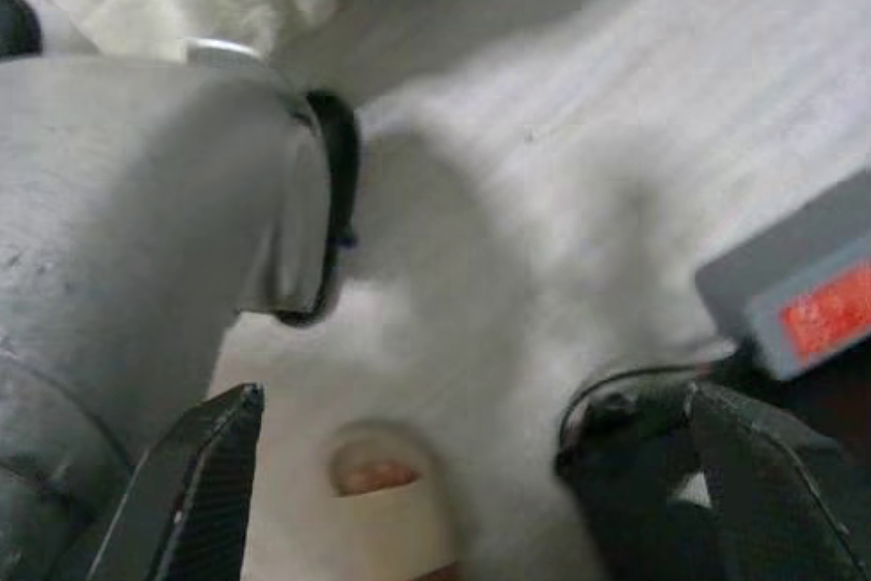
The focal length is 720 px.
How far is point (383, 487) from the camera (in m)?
0.66
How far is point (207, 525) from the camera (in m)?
0.08
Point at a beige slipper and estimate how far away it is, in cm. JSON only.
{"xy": [413, 535], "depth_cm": 63.6}
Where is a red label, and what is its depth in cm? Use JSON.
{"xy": [850, 304], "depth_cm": 47.1}
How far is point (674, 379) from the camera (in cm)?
62.3
